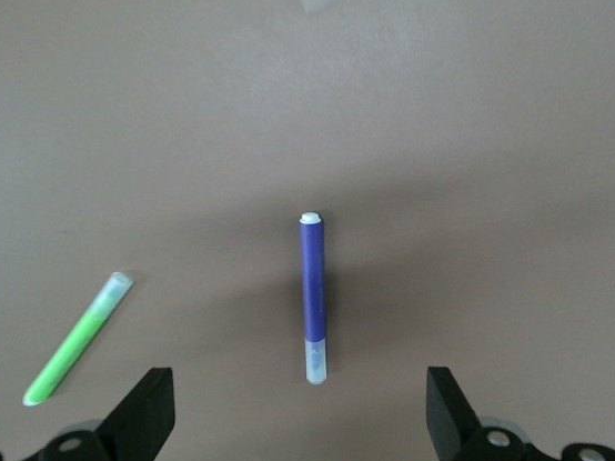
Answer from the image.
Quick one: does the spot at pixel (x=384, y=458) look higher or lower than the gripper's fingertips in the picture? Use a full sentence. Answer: In the picture, the spot at pixel (x=384, y=458) appears lower than the gripper's fingertips.
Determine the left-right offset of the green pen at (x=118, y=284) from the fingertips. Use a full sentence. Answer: In the left-right direction, the green pen at (x=118, y=284) is displaced from the claw by 13.8 cm left.
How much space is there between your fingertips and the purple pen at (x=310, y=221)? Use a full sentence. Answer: Measured at the fingertips, my distance to the purple pen at (x=310, y=221) is 13.2 cm.
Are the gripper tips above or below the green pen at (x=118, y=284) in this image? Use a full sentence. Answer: The gripper tips appear below the green pen at (x=118, y=284) in the image.
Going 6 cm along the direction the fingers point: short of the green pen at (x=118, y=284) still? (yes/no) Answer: Yes.
